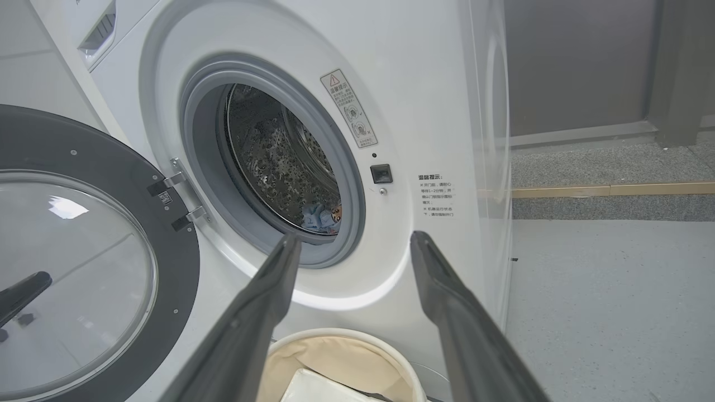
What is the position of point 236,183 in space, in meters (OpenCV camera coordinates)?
(-0.236, -0.032, 0.543)

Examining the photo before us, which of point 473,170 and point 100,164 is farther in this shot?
point 100,164

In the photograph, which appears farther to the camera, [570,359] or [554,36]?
[554,36]

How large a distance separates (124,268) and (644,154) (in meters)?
1.339

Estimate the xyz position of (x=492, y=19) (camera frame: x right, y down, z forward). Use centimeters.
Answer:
(17.5, -22.9, 34.2)

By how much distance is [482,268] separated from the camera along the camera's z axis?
29.6cm

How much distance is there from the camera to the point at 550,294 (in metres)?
0.648

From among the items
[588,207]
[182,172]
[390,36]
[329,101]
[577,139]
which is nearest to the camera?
[390,36]

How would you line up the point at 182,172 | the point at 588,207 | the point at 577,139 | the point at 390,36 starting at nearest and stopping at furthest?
the point at 390,36 → the point at 182,172 → the point at 588,207 → the point at 577,139

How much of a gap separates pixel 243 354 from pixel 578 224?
1.027 meters

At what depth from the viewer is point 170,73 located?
1.287 ft

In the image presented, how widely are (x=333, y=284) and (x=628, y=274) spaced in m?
0.711

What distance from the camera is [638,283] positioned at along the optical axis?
0.605 metres

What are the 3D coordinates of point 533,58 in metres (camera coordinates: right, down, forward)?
(0.603, -0.477, 0.909)

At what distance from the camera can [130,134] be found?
49.7cm

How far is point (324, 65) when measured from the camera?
10.79 inches

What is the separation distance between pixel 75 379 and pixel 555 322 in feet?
2.840

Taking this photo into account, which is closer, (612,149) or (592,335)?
(592,335)

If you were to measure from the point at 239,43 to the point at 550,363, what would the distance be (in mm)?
748

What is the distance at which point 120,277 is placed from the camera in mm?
420

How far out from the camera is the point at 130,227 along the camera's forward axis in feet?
1.432

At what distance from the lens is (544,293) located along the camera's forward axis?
65.2 cm

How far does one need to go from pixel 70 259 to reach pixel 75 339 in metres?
0.114
